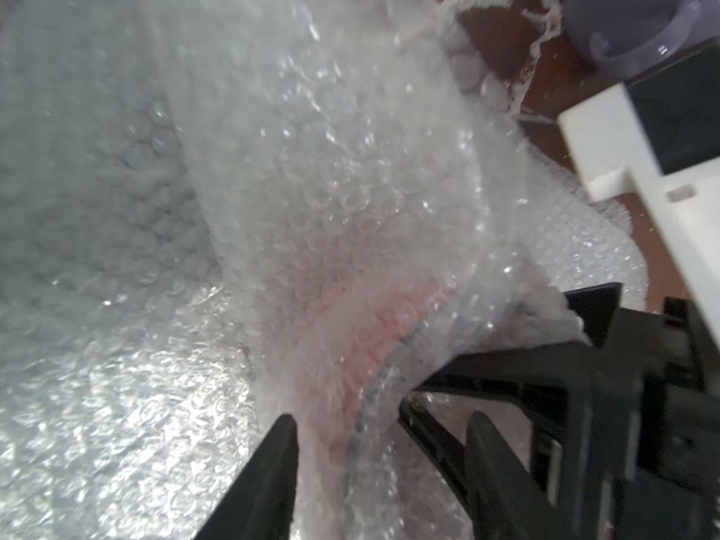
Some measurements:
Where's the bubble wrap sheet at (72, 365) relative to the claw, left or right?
Left

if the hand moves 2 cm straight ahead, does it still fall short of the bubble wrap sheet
Yep

